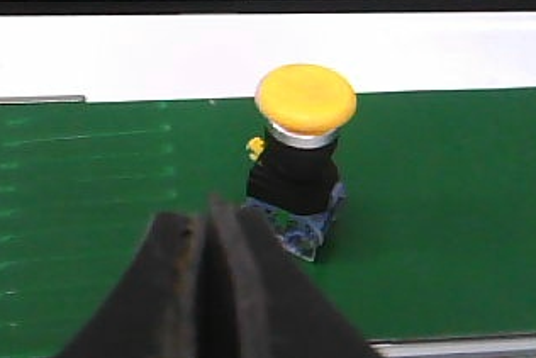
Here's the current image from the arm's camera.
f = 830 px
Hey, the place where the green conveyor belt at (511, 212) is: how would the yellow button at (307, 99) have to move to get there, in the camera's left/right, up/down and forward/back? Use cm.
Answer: Right by 9.7 cm; down by 5.2 cm; forward by 5.7 cm
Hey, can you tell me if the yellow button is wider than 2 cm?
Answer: Yes
